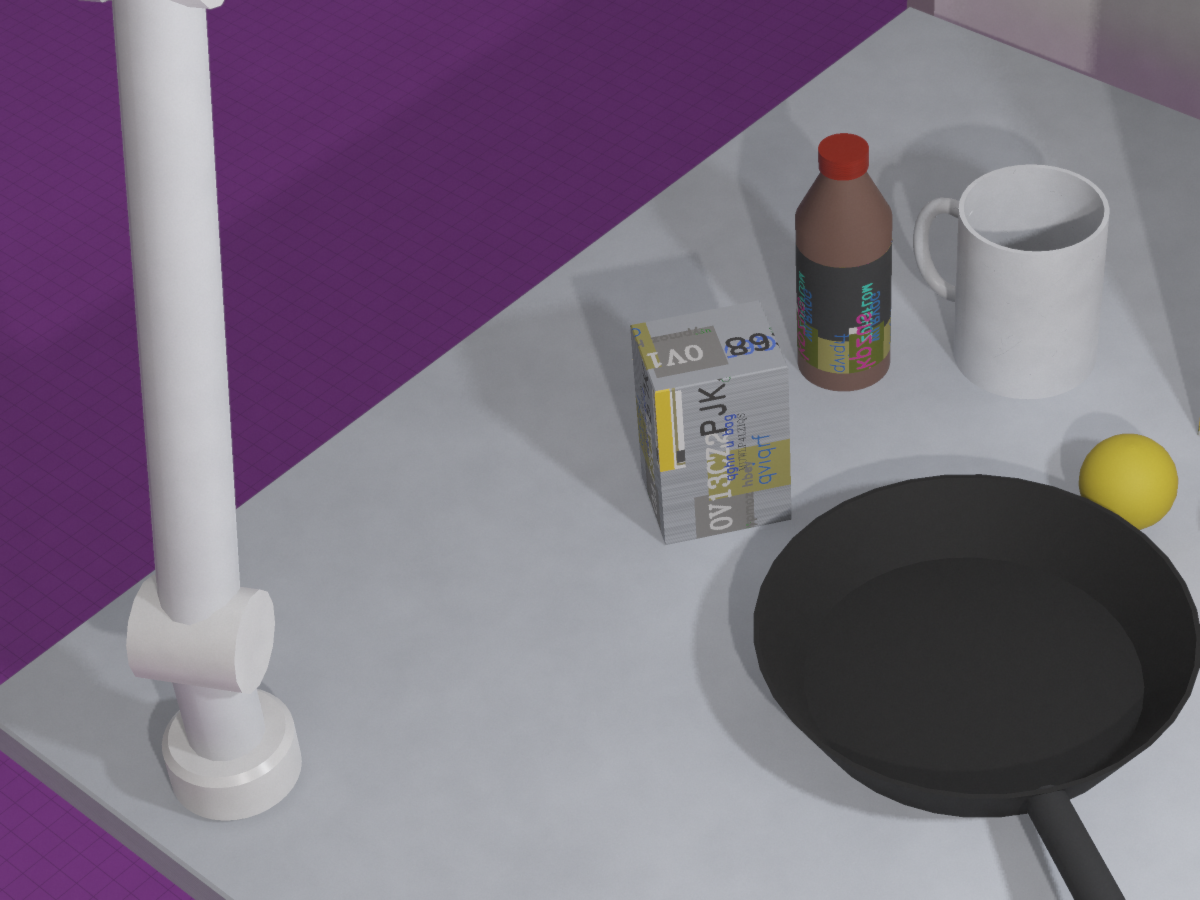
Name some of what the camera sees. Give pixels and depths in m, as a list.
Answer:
- bottle (843, 271): 1.482 m
- pan (980, 650): 1.373 m

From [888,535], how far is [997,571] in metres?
0.066

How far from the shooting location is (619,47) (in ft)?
11.033

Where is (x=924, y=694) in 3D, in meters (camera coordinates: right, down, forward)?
(0.178, 0.134, 1.352)

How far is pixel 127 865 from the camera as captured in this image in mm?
2374

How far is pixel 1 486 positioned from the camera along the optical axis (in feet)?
9.149

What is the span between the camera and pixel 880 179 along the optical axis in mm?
1708

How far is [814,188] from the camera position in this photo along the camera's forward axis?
1.474 meters

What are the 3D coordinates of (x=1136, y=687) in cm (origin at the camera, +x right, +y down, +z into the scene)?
(29.3, 13.0, 134.5)

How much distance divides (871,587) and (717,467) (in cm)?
11.2

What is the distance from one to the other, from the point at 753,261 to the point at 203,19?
59.5 cm

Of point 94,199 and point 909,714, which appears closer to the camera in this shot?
point 909,714

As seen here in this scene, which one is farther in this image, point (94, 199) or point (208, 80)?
point (94, 199)

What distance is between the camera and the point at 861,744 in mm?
1329

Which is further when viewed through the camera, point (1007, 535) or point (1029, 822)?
point (1007, 535)

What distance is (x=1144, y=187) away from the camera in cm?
168.0

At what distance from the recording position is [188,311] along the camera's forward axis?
1.176 m

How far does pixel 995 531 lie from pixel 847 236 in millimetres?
198
